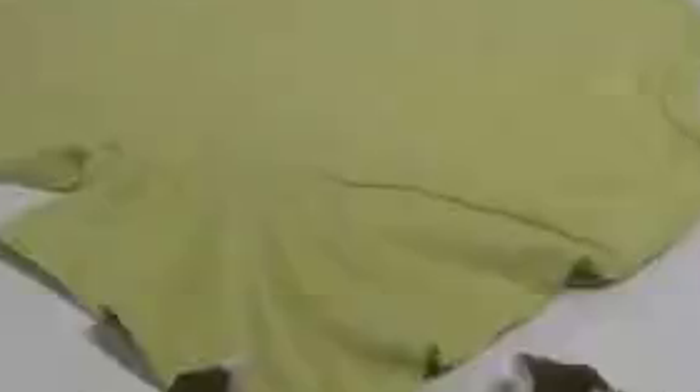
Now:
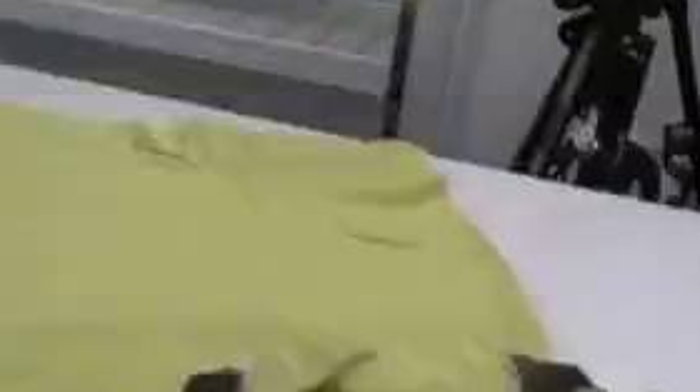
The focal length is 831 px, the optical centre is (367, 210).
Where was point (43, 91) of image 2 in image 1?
out of view
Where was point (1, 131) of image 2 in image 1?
out of view
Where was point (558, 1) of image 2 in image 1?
out of view
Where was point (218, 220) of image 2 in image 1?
out of view
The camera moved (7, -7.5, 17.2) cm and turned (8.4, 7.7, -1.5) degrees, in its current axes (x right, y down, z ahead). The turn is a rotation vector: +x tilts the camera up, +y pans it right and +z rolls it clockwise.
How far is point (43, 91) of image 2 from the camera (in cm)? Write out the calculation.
Match in image 1: out of view, so can't triangulate
Estimated depth ≈ 53.9 cm
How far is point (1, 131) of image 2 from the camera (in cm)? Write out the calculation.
Match in image 1: out of view, so can't triangulate
Estimated depth ≈ 46.5 cm
